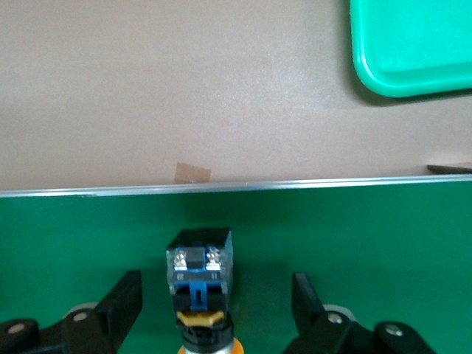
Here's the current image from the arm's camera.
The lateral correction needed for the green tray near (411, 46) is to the right.
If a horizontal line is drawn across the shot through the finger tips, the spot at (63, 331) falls below it.
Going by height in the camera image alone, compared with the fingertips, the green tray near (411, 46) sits higher.
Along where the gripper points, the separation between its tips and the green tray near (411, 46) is 6.6 cm.
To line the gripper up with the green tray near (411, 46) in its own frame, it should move 14.3 cm to the right and 15.3 cm up.
